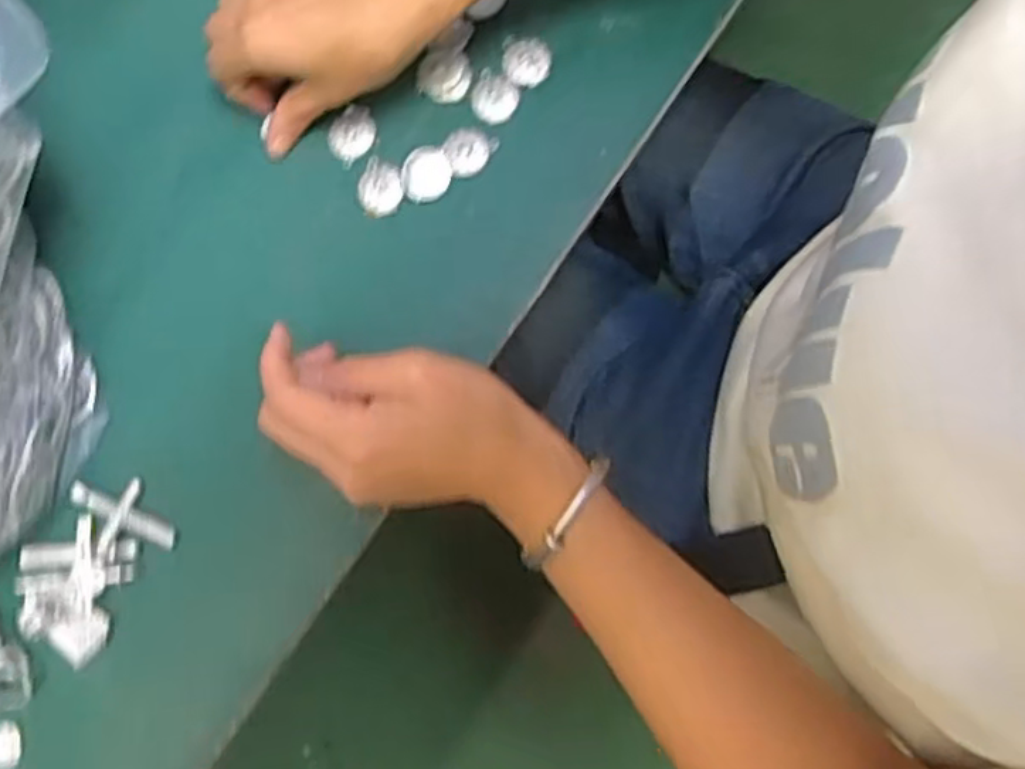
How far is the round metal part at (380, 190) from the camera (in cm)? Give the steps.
Endpoints: (377, 156), (377, 218)
Real size ~ 3.1 cm
Size in the image = 218 - 156 = 62 px
Focal length ~ 900 px
Distance from the camera = focal length * real size / size in the image = 900 * 3.1 / 62 = 45.0 cm
